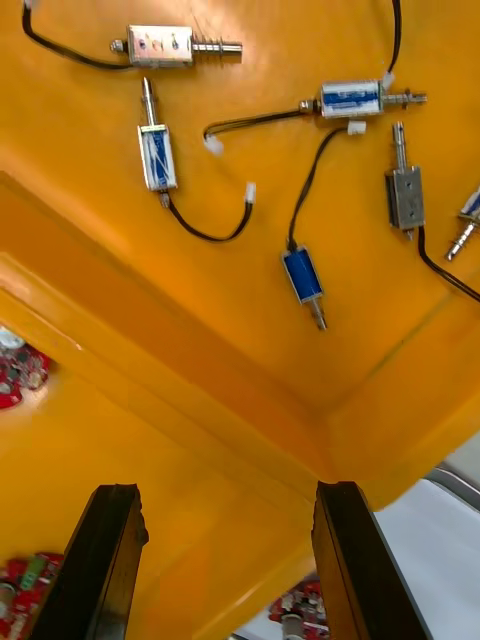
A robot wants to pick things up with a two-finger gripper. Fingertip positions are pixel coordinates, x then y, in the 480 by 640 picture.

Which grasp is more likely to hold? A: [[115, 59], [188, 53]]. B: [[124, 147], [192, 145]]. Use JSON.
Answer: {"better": "B", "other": "misses"}

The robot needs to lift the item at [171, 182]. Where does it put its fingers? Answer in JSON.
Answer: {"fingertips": [[122, 139], [193, 133]]}

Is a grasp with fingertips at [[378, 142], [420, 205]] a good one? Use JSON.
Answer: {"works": false, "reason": "finger_hits_object"}

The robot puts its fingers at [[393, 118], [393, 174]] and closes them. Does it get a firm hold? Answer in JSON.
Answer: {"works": false, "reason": "finger_hits_object"}

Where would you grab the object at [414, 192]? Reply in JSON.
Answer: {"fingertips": [[363, 186], [430, 170]]}

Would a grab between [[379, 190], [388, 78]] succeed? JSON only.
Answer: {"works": false, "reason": "blocked"}

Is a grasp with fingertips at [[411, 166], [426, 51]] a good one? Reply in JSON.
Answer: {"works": false, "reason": "blocked"}

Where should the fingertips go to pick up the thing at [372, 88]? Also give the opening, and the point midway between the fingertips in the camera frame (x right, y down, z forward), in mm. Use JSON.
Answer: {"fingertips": [[357, 157], [362, 61]], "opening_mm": 44, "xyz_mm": [65, -101, 197]}

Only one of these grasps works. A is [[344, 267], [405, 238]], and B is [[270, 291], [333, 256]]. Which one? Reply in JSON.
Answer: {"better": "B", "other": "misses"}

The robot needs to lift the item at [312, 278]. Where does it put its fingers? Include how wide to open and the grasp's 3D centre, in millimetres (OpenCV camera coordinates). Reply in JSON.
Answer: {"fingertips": [[267, 278], [327, 252]], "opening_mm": 37, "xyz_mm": [38, -25, 223]}

